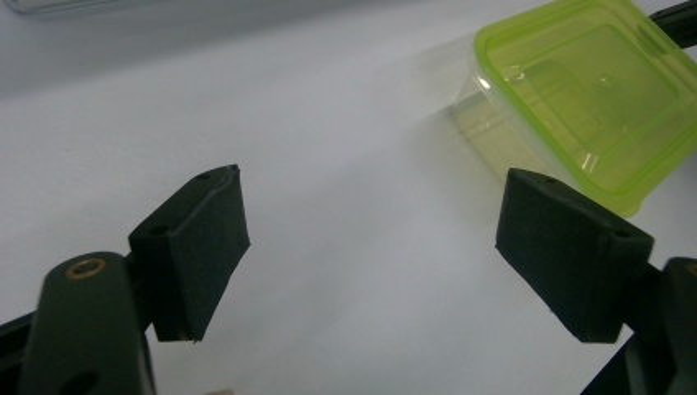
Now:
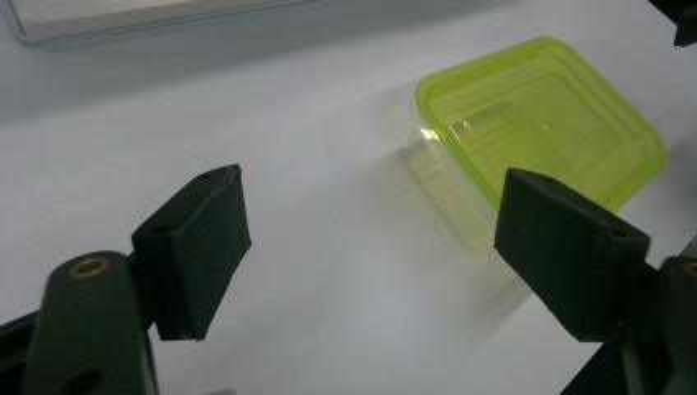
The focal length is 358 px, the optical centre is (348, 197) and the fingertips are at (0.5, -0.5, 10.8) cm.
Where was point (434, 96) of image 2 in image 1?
[492, 47]
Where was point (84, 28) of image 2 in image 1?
out of view
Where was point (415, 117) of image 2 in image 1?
[474, 69]
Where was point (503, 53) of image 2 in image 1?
[555, 4]
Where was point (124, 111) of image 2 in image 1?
[125, 84]
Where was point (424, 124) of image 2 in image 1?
[484, 75]
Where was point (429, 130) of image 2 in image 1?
[489, 81]
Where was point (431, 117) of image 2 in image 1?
[490, 68]
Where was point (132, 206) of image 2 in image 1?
[137, 187]
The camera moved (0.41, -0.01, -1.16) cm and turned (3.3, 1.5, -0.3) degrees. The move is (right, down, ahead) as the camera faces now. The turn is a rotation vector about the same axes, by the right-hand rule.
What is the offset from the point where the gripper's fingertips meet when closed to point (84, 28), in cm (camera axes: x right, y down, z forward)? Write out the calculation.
In image 1: out of view, so can't triangulate
Depth by eye ≈ 19.0 cm
Right of the camera ≈ -14.2 cm
Down from the camera ≈ -9.1 cm
Offset = (right, down, depth) − fingertips = (-14.2, -9.1, 19.0) − (0.5, -0.5, 10.8) = (-14.7, -8.6, 8.2) cm
If I closed now, would that point be between the fingertips? no
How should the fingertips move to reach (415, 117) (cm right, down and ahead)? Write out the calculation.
In image 1: (474, 69)
Lens distortion: too large to triangulate
Depth by eye ≈ 18.2 cm
Right of the camera = (x − centre x) × depth ÷ focal length = (415 − 348) × 18.2 ÷ 358 = 3.4 cm
Down from the camera = (y − centre y) × depth ÷ focal length = (117 − 197) × 18.2 ÷ 358 = -4.1 cm
Offset = (right, down, depth) − fingertips = (3.4, -4.1, 18.2) − (0.5, -0.5, 10.8) = (2.9, -3.6, 7.4) cm
If I closed now, would that point be between the fingertips? no
